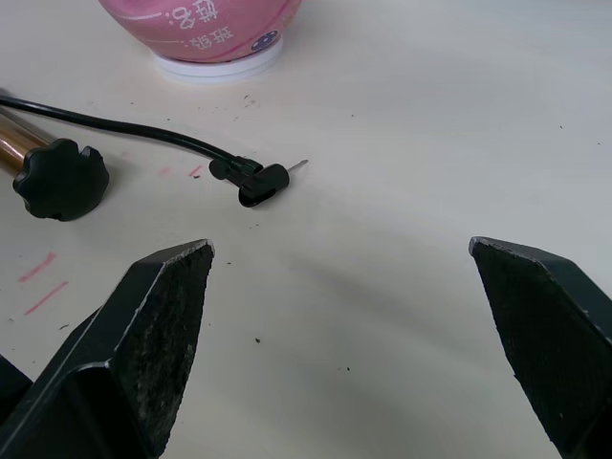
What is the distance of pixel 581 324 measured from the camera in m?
0.06

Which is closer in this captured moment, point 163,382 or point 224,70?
point 163,382

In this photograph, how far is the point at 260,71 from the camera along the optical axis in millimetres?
315

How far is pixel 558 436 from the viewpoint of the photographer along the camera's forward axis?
0.07 meters

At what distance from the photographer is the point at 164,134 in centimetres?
25.3

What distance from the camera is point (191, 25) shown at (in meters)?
0.25

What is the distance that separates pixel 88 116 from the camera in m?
0.27

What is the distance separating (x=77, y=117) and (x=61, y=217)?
3.98 inches

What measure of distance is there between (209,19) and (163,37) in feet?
0.13

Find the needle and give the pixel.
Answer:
(298, 165)

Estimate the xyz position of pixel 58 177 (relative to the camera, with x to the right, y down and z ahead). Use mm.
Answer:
(-131, -26, 195)

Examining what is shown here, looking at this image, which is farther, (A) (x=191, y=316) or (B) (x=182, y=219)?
(B) (x=182, y=219)

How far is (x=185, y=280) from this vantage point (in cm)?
8.1

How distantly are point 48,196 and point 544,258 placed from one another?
22.0 centimetres

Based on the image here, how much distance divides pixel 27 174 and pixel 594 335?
0.23 m

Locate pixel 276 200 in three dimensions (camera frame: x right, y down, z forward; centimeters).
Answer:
(-1.7, -1.6, 22.1)

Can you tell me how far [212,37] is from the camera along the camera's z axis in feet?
0.86

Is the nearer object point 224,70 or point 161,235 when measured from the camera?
point 161,235
